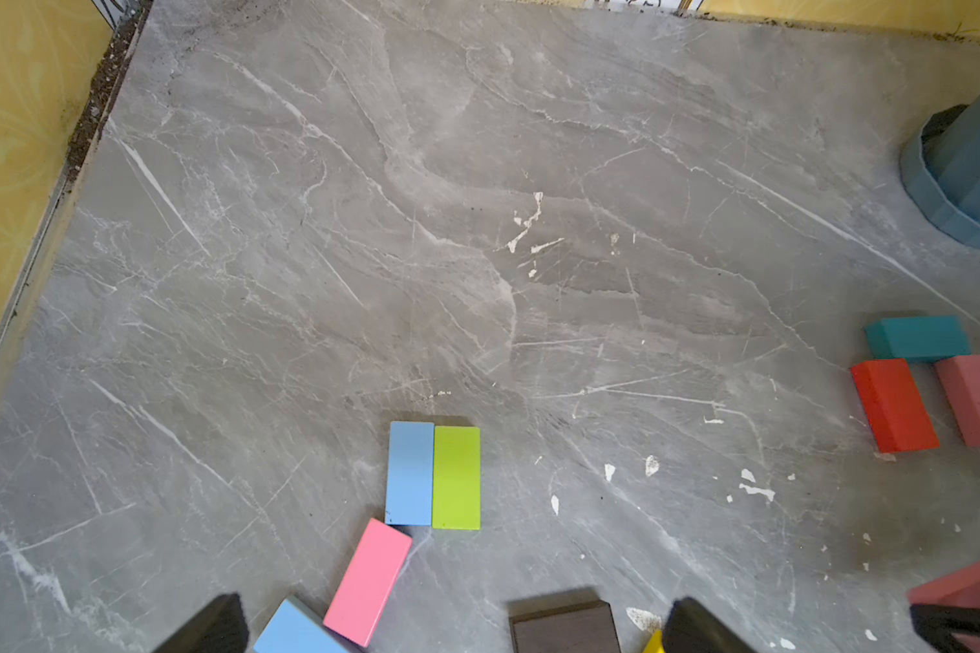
As for the dark brown block at (565, 639) and the red block at (894, 405), the farther away is the red block.
The width across the bright pink block at (368, 580) works out to 2.9 centimeters.
In this photo, of the teal block at (917, 338) and the lime-green block at (457, 479), the more distant one is the teal block.
From the lens, the sky-blue block at (410, 474) is about 27.4 centimeters away.
From the red block at (894, 405) to the teal block at (917, 338) it is 5.8 centimeters.
